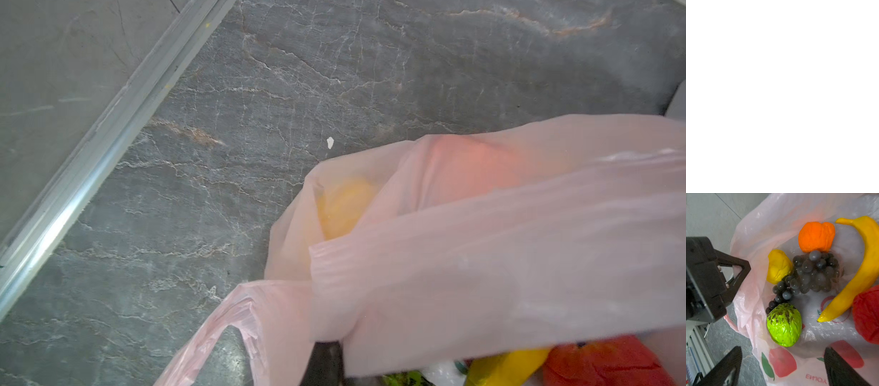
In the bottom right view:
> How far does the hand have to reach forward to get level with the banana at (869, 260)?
Close to 0.104 metres.
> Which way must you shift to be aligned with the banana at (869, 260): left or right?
Right, no doubt.
